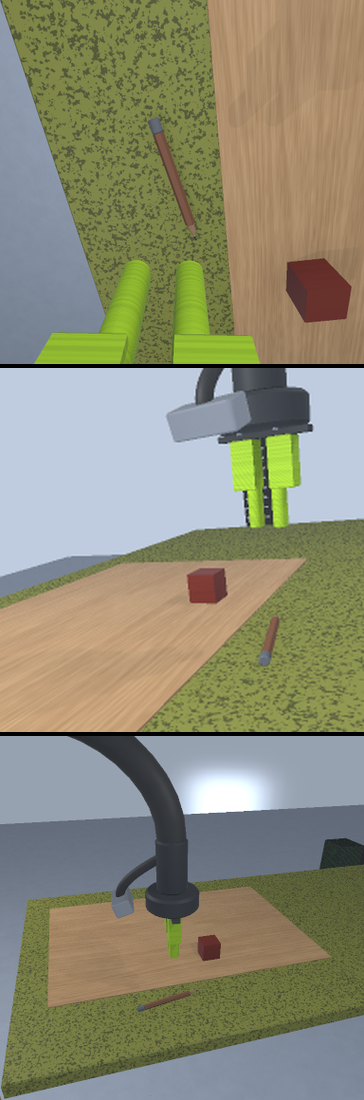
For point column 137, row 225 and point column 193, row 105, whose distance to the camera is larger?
I'd go with point column 137, row 225.
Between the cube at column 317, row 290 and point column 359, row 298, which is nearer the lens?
It looks like the cube at column 317, row 290 is nearer.
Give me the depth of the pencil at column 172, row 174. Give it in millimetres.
That's 189 millimetres.
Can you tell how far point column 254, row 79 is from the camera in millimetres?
Close to 173 millimetres.
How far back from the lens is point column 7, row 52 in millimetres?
It's about 808 millimetres away.
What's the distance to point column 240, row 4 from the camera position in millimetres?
Its depth is about 157 millimetres.
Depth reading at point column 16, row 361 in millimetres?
It's 1342 millimetres away.
